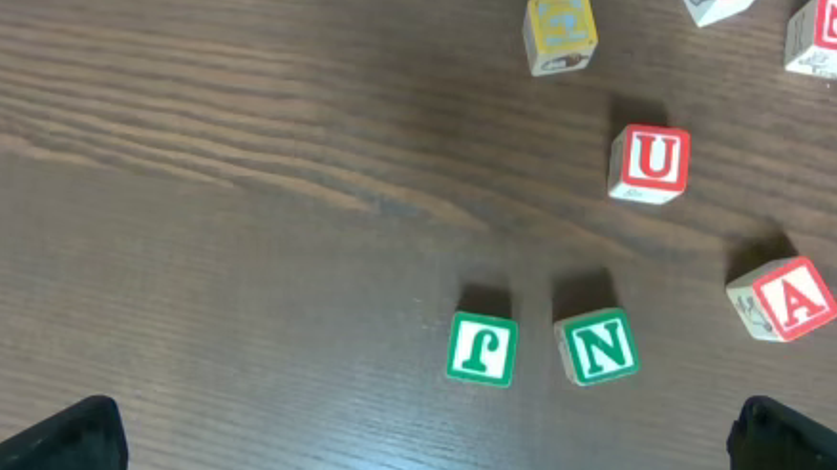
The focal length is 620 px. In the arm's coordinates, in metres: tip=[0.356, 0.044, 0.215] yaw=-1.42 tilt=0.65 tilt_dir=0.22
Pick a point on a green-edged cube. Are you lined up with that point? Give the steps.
Green-edged cube: pixel (482, 335)
Going straight down, the gripper lands at: (440, 367)
Offset right in the image ≈ 0.020 m
Offset up in the image ≈ 0.015 m
Image right, in the arm's axes = (cos(yaw), sin(yaw)) = (cos(-1.42), sin(-1.42)) = (0.150, -0.989)
Image up, in the arm's axes = (-sin(yaw), cos(yaw)) = (0.989, 0.150)
Move = offset right × image right + offset up × image up = 0.020 × (0.150, -0.989) + 0.015 × (0.989, 0.150) = (0.018, -0.018) m
Target = tip + move = (0.356, 0.044) + (0.018, -0.018) = (0.374, 0.026) m
Distance to move = √(0.018² + (-0.018)²) = 0.025 m
Lined up (within 0.02 m)? 0.025 ≥ 0.02, so no
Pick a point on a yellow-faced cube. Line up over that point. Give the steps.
Yellow-faced cube: pixel (558, 23)
Going straight down, the gripper lands at: (440, 367)
Offset right in the image ≈ 0.059 m
Offset up in the image ≈ 0.167 m
Image right, in the arm's axes = (cos(yaw), sin(yaw)) = (cos(-1.42), sin(-1.42)) = (0.150, -0.989)
Image up, in the arm's axes = (-sin(yaw), cos(yaw)) = (0.989, 0.150)
Move = offset right × image right + offset up × image up = 0.059 × (0.150, -0.989) + 0.167 × (0.989, 0.150) = (0.174, -0.033) m
Target = tip + move = (0.356, 0.044) + (0.174, -0.033) = (0.530, 0.011) m
Distance to move = √(0.174² + (-0.033)²) = 0.177 m
Lined up before moving (within 0.02 m)? 0.177 ≥ 0.02, so no
